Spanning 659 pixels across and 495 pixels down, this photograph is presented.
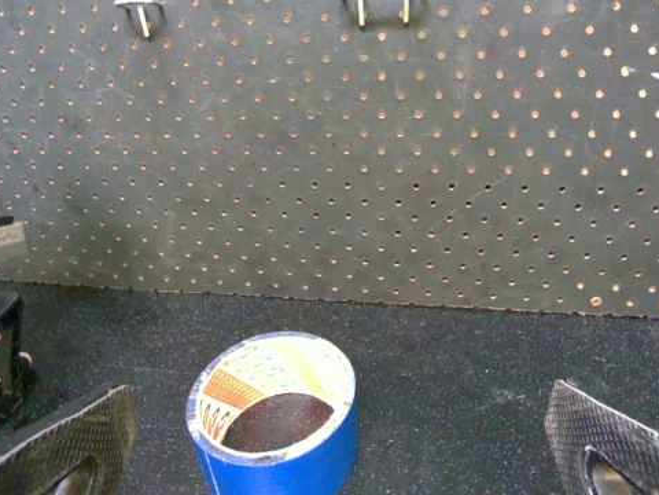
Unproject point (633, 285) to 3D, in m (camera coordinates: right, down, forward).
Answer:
(0.231, 0.029, 0.333)

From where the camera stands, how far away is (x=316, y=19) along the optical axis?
301mm

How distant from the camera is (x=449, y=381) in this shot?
304mm

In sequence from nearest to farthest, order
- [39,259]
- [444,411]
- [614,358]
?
1. [444,411]
2. [614,358]
3. [39,259]

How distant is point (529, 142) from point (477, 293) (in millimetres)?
124

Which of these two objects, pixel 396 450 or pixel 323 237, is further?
pixel 323 237

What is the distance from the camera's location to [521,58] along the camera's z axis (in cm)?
28.5

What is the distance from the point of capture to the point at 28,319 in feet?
1.29

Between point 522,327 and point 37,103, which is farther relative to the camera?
point 37,103

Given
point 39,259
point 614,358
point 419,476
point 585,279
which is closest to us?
point 419,476

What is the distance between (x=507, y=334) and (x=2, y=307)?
34.3 centimetres

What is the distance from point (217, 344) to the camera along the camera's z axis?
1.155 ft

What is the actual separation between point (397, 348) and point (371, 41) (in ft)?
0.71

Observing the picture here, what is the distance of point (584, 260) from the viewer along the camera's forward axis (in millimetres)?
332

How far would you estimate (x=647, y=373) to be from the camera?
296mm

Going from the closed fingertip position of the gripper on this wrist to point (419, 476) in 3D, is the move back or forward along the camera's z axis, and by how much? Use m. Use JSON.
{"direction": "forward", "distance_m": 0.146}

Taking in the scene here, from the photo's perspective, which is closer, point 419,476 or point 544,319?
point 419,476

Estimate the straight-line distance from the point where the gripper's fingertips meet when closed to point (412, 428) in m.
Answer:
0.20

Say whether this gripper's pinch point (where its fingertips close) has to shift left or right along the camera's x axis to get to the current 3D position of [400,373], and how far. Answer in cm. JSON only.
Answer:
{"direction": "right", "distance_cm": 4.7}

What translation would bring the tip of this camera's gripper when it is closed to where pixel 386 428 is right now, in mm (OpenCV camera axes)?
(32, 80, 175)

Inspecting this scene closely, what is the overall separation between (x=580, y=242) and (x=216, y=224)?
28.7cm

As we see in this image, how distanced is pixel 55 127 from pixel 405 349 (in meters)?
0.33

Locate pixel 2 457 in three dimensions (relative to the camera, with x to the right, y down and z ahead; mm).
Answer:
(-48, 31, 67)

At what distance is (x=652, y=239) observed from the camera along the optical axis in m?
0.32

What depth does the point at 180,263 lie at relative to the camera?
407mm

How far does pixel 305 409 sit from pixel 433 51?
0.813 feet

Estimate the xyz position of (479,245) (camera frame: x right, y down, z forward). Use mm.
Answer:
(116, -1, 343)
